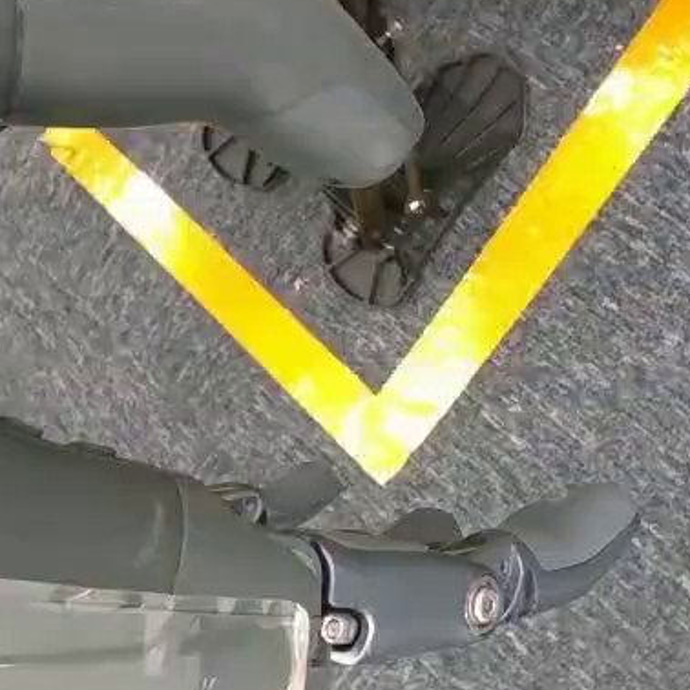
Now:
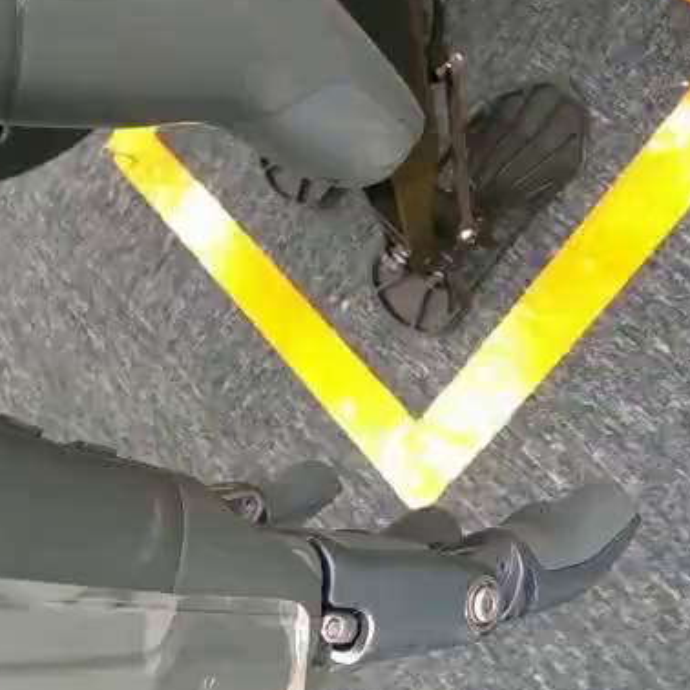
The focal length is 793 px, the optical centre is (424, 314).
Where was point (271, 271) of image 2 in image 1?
[220, 255]
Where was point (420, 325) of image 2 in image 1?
[374, 300]
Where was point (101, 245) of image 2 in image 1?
[43, 240]
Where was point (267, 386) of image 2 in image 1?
[224, 370]
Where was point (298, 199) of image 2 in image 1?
[244, 182]
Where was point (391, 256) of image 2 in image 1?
[341, 232]
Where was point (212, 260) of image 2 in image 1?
[159, 248]
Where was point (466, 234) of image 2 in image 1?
[414, 205]
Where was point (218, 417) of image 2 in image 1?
[175, 405]
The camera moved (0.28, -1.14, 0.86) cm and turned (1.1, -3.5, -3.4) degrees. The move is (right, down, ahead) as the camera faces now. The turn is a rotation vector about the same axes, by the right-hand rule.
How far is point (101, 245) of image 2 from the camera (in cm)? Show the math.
Match in image 1: (43, 240)
Lens distortion: small
With the camera's turn undone = (43, 240) rotated by (-1.1, 3.5, 3.4) degrees = (106, 237)
Shift in y = 237 - 245 = -8 px, too small to triangulate
Depth ~ 94.4 cm
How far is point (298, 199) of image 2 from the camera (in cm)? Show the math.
Match in image 1: (244, 182)
Lens distortion: small
With the camera's turn undone = (244, 182) rotated by (-1.1, 3.5, 3.4) degrees = (302, 190)
Shift in y = 190 - 199 = -9 px, too small to triangulate
Depth ~ 80.9 cm
